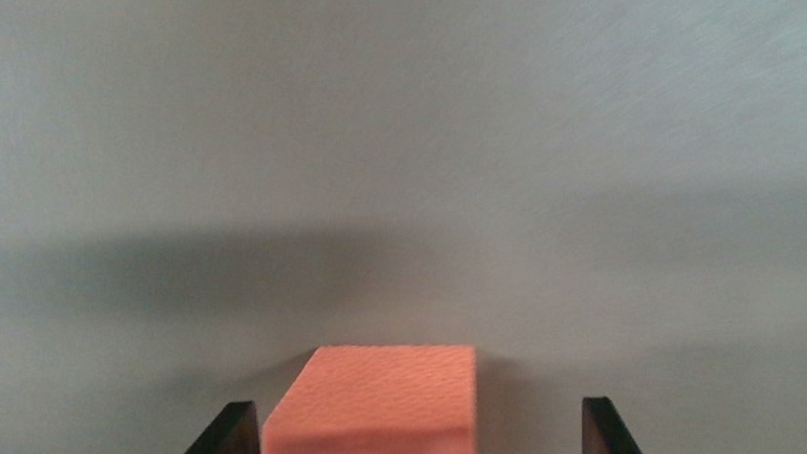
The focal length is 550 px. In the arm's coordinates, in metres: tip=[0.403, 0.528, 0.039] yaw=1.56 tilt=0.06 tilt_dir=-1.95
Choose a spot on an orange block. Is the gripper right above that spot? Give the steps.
Orange block: at (367, 441)
Going straight down, the gripper lands at: (422, 406)
Offset right in the picture ≈ -0.012 m
Offset up in the picture ≈ 0.001 m
Picture right, in the arm's axes = (cos(yaw), sin(yaw)) = (cos(1.56), sin(1.56)) = (0.011, 1.000)
Picture up, in the arm's axes = (-sin(yaw), cos(yaw)) = (-1.000, 0.011)
Move = offset right * picture right + offset up * picture up = -0.012 * (0.011, 1.000) + 0.001 * (-1.000, 0.011) = (-0.001, -0.012) m
Target = tip + move = (0.403, 0.528) + (-0.001, -0.012) = (0.402, 0.516) m
Length of the move = sqrt((-0.001)^2 + (-0.012)^2) = 0.012 m
Lined up (within 0.02 m)? 0.012 < 0.02, so yes
